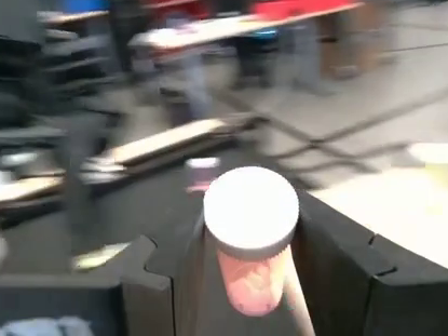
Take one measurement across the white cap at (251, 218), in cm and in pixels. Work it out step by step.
Physical size ≈ 2.6 cm
Edges: (251, 166), (251, 258)
Size in pixels = 258 - 166 = 92 px
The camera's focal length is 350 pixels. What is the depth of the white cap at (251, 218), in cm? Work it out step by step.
Depth = focal length · physical size / size in pixels = 350 · 2.6 / 92 = 9.9 cm
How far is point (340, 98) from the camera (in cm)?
313.0
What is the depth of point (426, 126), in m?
2.450
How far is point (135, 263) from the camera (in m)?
0.061
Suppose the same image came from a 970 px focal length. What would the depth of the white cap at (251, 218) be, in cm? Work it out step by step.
Depth = focal length · physical size / size in pixels = 970 · 2.6 / 92 = 27.4 cm
